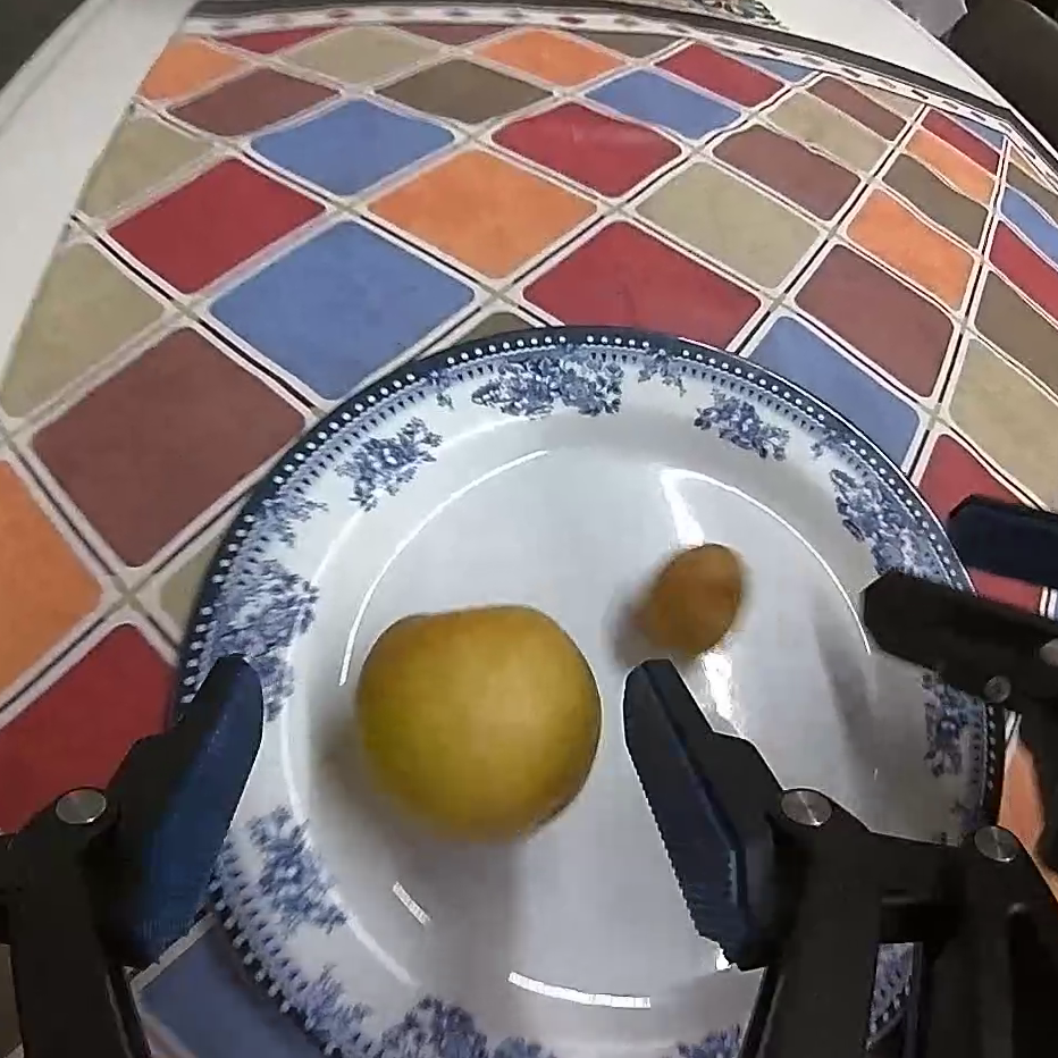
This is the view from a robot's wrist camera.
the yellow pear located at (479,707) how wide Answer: My estimate is 4.4 cm.
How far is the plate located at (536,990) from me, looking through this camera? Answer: It's about 12.2 cm away.
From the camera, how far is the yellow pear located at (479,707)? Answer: Approximately 11.6 cm.
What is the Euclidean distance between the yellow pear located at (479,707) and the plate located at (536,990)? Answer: It's about 7.2 cm.
